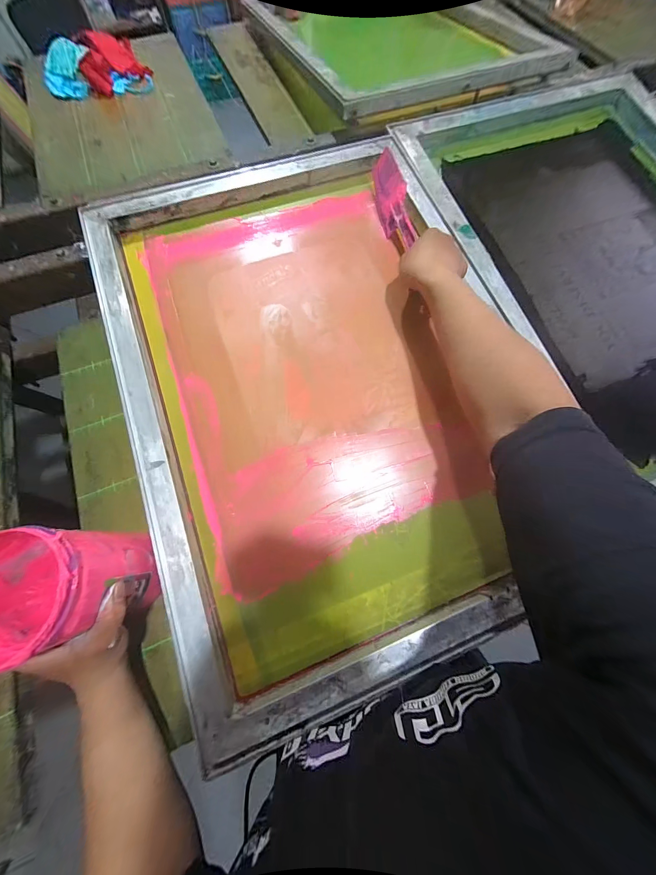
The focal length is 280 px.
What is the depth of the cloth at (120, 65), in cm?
69.9
